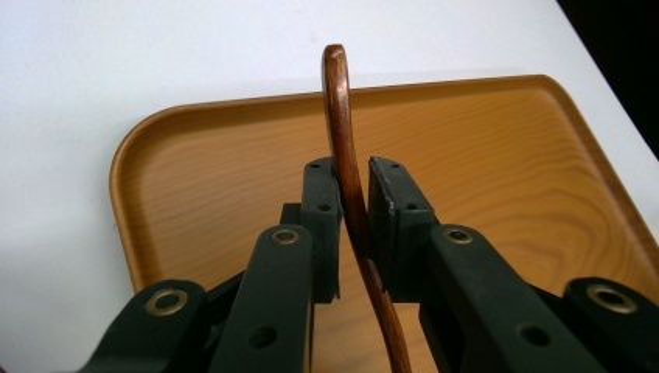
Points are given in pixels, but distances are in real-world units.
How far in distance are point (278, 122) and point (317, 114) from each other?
2.4 centimetres

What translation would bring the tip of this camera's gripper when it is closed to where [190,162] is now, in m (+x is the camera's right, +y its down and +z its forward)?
(-0.068, -0.012, 0.028)

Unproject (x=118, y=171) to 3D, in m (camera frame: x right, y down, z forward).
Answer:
(-0.074, -0.005, 0.118)

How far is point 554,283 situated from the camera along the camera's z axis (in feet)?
0.729

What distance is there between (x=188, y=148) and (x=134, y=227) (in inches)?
1.55

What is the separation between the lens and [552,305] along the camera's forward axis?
64mm

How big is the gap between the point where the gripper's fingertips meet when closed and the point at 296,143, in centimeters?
6.6

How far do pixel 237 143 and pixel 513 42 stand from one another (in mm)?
312

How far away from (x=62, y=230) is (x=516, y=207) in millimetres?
251

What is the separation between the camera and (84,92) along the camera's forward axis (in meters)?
0.134

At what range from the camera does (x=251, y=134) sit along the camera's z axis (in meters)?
0.158

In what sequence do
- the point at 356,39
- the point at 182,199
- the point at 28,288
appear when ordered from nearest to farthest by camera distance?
the point at 28,288
the point at 182,199
the point at 356,39

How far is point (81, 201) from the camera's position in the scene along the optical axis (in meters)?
0.120

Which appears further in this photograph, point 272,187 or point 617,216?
point 617,216

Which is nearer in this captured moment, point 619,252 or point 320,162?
point 320,162

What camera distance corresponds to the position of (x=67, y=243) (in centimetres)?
11.4

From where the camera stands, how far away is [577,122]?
0.315m

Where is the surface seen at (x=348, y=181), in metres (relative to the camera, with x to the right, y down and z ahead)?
(0.005, -0.002, 0.090)

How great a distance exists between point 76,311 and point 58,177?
0.156 ft

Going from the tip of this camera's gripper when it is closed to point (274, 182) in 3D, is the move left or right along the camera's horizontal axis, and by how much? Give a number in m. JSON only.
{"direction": "left", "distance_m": 0.035}

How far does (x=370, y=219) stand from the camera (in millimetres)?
98

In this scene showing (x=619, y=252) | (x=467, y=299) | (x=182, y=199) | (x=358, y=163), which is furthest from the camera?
(x=619, y=252)

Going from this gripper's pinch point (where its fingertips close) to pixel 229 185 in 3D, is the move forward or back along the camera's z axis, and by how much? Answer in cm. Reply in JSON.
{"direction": "forward", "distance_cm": 3.3}

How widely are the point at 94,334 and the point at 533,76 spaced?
35.1cm

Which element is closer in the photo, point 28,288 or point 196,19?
point 28,288

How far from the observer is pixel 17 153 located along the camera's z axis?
0.383ft

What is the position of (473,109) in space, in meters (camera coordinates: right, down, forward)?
(0.107, -0.058, 0.251)
